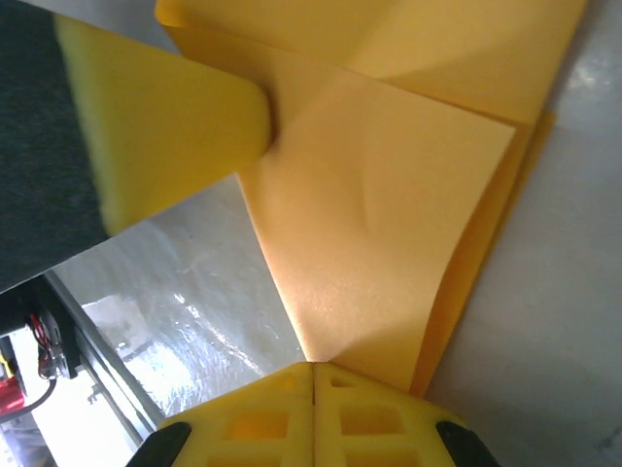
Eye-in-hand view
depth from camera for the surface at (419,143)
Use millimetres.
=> 63 millimetres
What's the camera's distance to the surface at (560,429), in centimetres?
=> 6.3 centimetres
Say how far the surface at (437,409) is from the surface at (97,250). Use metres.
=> 0.194 metres
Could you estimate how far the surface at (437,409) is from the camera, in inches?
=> 2.7 inches
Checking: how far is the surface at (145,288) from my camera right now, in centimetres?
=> 17.1 centimetres
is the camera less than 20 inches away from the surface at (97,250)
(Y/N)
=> Y
